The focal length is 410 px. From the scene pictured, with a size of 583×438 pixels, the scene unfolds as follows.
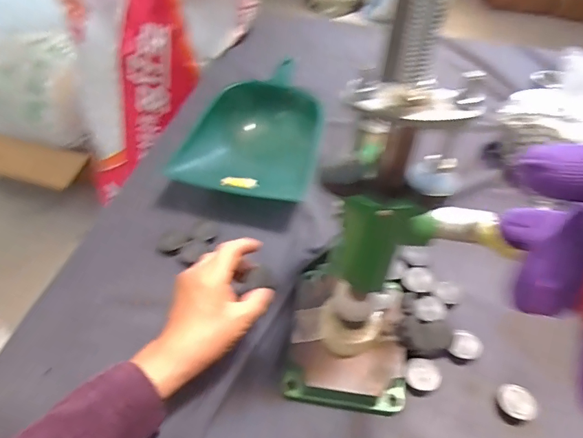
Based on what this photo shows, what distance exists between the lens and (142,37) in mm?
813

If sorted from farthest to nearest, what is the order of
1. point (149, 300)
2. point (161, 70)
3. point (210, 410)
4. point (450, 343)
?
point (161, 70) → point (149, 300) → point (450, 343) → point (210, 410)

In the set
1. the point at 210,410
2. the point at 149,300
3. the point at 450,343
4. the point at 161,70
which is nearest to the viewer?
the point at 210,410

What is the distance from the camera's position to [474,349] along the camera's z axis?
1.393 ft

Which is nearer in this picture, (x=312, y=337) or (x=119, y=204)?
(x=312, y=337)

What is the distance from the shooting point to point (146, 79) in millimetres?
846

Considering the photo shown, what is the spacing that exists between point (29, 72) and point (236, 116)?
0.861 metres

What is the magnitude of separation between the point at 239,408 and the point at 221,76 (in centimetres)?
65.4

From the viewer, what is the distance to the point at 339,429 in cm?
38.1

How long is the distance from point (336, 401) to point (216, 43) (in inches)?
30.37

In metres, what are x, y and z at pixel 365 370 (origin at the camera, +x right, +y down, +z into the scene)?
(0.072, 0.146, 0.396)

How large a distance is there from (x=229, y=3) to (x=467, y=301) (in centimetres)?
75.9

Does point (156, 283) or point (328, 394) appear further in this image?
point (156, 283)

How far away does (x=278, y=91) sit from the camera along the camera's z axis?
0.647 metres

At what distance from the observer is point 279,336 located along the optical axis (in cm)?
43.5

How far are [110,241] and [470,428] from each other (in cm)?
42.5

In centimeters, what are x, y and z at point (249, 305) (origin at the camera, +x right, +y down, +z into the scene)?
(-3.9, 8.1, 39.2)

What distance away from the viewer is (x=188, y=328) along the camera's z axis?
1.202 ft

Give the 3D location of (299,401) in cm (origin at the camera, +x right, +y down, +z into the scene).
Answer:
(0.8, 17.4, 39.5)

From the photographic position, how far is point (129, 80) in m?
0.852

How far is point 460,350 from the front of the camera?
427 millimetres

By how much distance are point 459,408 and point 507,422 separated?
1.84 inches

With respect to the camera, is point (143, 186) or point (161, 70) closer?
point (143, 186)
